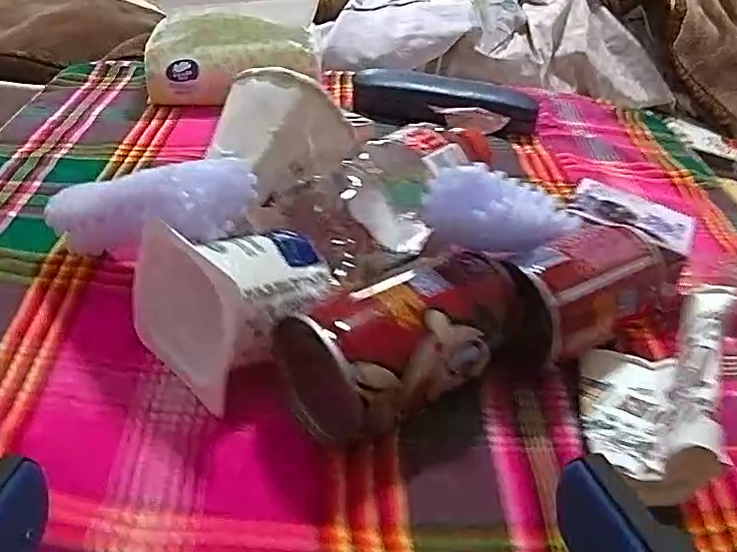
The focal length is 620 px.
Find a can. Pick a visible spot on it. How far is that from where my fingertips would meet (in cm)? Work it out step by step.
Where the fingertips would meet: at (298, 445), depth ≈ 13.1 cm
Can: at (371, 353), depth ≈ 19.5 cm
Forward = object depth - fingertip depth = 19.5 - 13.1 = 6.4 cm
Right of the fingertips ≈ 2.3 cm
Down from the fingertips ≈ -1.3 cm
Total distance = sqrt(forward^2 + right^2 + down^2) = sqrt(6.4^2 + 2.3^2 + (-1.3)^2) = 6.9 cm
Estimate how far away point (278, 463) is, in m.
0.212
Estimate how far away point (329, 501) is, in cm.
19.9
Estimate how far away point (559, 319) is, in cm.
21.9
